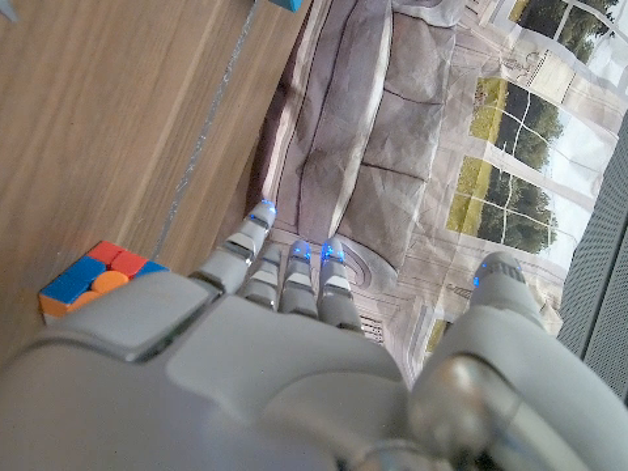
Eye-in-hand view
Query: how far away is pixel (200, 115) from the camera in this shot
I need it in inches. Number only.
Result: 12.5
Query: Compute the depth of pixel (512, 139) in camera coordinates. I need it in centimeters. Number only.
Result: 63.0
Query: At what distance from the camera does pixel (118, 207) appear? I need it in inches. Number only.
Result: 9.4
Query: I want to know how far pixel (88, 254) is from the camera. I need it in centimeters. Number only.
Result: 22.1
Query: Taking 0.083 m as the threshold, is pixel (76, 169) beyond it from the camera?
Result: Yes.
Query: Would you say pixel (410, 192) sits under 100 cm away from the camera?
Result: Yes.
